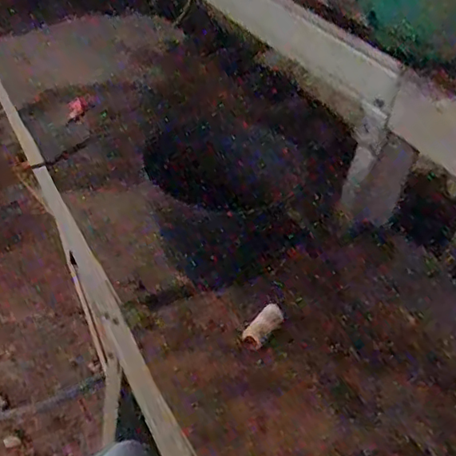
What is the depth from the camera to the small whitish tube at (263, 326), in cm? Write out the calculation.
Edge pixels: (280, 307), (246, 343)
Real size across the view ≈ 5.1 cm
Size in the image = √((280 − 246)² + (343 − 307)²) = 50 px
Focal length ≈ 560 px
Distance from the camera = focal length × real size ÷ size in the image = 560 × 5.1 ÷ 50 = 57.1 cm
